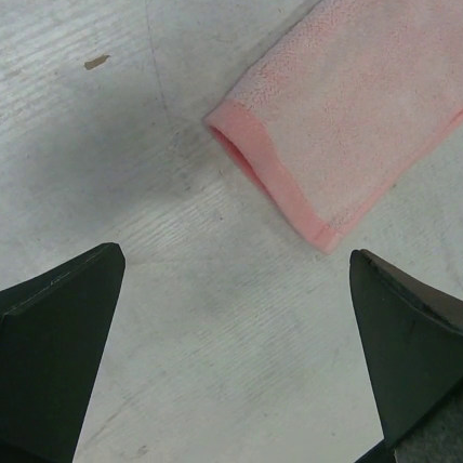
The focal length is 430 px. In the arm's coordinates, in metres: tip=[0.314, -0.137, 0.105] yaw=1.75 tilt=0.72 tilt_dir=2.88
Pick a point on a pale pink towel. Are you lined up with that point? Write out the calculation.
Pale pink towel: at (404, 49)
Going straight down, the gripper lands at: (183, 201)
Gap right in the image ~ 0.137 m
Gap up in the image ~ 0.084 m
Image right, in the arm's axes = (cos(yaw), sin(yaw)) = (cos(1.75), sin(1.75)) = (-0.178, 0.984)
Image up, in the arm's axes = (-sin(yaw), cos(yaw)) = (-0.984, -0.178)
Move = gap right * image right + gap up * image up = 0.137 * (-0.178, 0.984) + 0.084 * (-0.984, -0.178) = (-0.107, 0.120) m
New position = tip + move = (0.314, -0.137) + (-0.107, 0.120) = (0.207, -0.017) m
Distance to move = sqrt((-0.107)**2 + 0.120**2) = 0.161 m
Lined up (within 0.02 m)? 0.161 >= 0.02, so no
